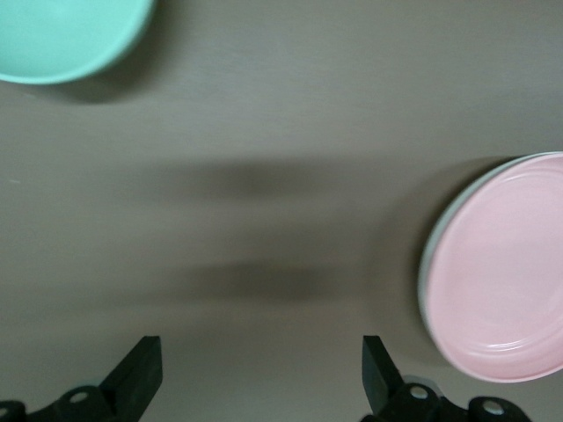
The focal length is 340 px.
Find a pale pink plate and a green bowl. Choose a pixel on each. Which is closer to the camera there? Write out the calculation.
Pale pink plate: at (505, 272), depth ≈ 29.8 cm
Green bowl: at (61, 34), depth ≈ 21.6 cm
Depths: 21.6 < 29.8
Closer: green bowl
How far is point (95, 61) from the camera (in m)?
0.18
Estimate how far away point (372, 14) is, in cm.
24.2
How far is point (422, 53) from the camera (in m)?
0.25
